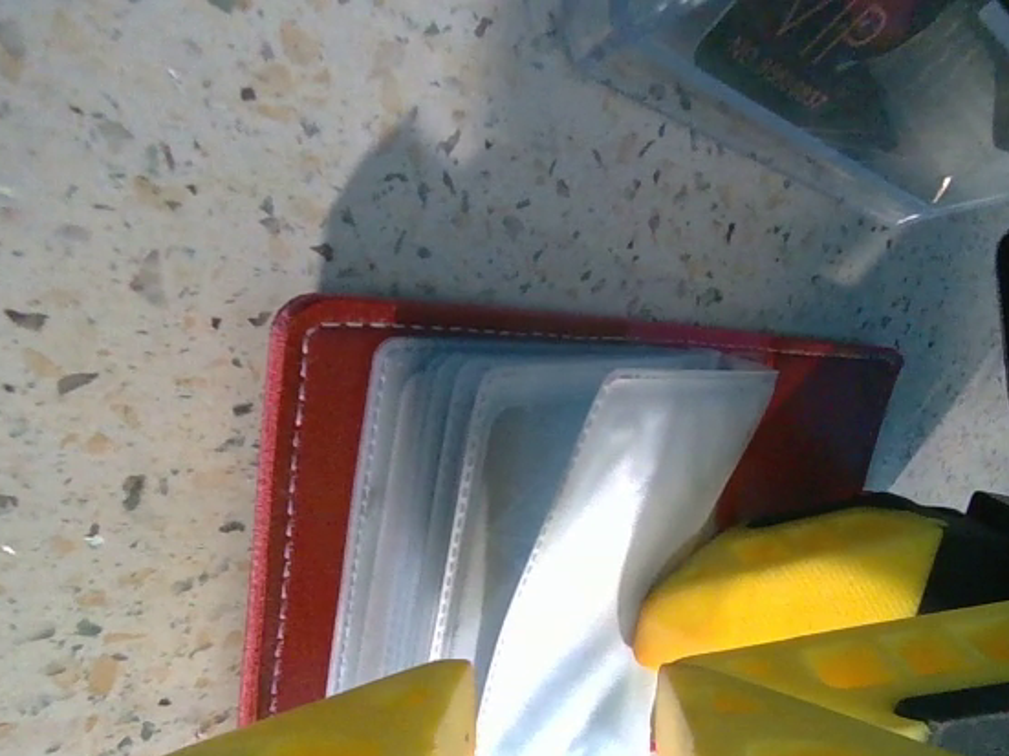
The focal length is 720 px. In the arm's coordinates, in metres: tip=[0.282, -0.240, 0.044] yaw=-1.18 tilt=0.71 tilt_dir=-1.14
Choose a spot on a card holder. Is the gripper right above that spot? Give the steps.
Card holder: pixel (308, 495)
Going straight down, the gripper lands at: (478, 624)
Gap right in the picture ≈ -0.018 m
Gap up in the picture ≈ 0.025 m
Picture right, in the arm's axes = (cos(yaw), sin(yaw)) = (cos(-1.18), sin(-1.18)) = (0.381, -0.925)
Picture up, in the arm's axes = (-sin(yaw), cos(yaw)) = (0.925, 0.381)
Move = gap right × picture right + gap up × picture up = -0.018 × (0.381, -0.925) + 0.025 × (0.925, 0.381) = (0.016, 0.026) m
New position = tip + move = (0.282, -0.240) + (0.016, 0.026) = (0.298, -0.214) m
Distance to move = √(0.016² + 0.026²) = 0.031 m
Lined up (within 0.02 m)? 0.031 ≥ 0.02, so no
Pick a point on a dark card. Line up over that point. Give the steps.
Dark card: pixel (793, 46)
Going straight down, the gripper lands at: (478, 624)
Gap right in the picture ≈ 0.056 m
Gap up in the picture ≈ 0.078 m
Picture right, in the arm's axes = (cos(yaw), sin(yaw)) = (cos(-1.18), sin(-1.18)) = (0.381, -0.925)
Picture up, in the arm's axes = (-sin(yaw), cos(yaw)) = (0.925, 0.381)
Move = gap right × picture right + gap up × picture up = 0.056 × (0.381, -0.925) + 0.078 × (0.925, 0.381) = (0.093, -0.022) m
New position = tip + move = (0.282, -0.240) + (0.093, -0.022) = (0.375, -0.262) m
Distance to move = √(0.093² + (-0.022)²) = 0.096 m
Lined up already (within 0.02 m)? 0.096 ≥ 0.02, so no
